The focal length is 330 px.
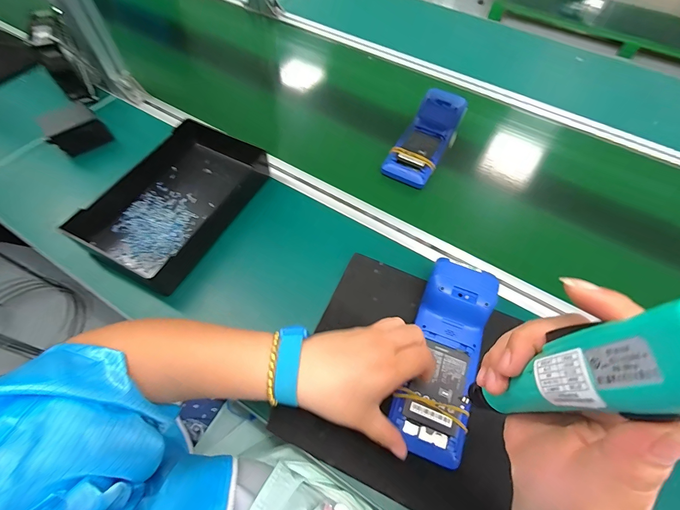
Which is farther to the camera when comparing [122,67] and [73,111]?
[122,67]

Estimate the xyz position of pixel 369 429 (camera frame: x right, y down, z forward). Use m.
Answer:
(0.027, 0.160, 0.299)

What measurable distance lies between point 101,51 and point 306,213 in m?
0.48

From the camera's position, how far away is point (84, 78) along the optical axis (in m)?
0.61

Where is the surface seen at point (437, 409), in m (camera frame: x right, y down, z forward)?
(0.105, 0.166, 0.349)

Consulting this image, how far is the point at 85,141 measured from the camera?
55.8 centimetres

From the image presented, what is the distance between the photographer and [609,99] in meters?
1.44

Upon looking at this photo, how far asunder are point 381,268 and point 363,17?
1.31 meters

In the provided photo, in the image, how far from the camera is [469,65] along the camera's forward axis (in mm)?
1562

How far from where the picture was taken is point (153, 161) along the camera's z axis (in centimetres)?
50.8

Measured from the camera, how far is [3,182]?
540mm

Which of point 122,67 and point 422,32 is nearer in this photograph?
point 122,67

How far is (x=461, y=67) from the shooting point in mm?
1583

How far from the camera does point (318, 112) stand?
1.37m

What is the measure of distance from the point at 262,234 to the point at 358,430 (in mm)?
330

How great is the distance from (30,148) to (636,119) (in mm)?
1999

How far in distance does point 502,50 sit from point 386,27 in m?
0.58

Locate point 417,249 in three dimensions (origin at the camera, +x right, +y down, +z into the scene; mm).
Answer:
(125, -9, 528)

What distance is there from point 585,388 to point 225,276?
0.45m

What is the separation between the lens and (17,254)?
103.8 centimetres

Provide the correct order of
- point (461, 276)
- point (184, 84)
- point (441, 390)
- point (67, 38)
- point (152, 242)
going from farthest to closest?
point (184, 84)
point (67, 38)
point (152, 242)
point (461, 276)
point (441, 390)

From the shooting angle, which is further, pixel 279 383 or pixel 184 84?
pixel 184 84

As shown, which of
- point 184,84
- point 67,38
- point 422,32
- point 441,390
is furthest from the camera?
point 422,32
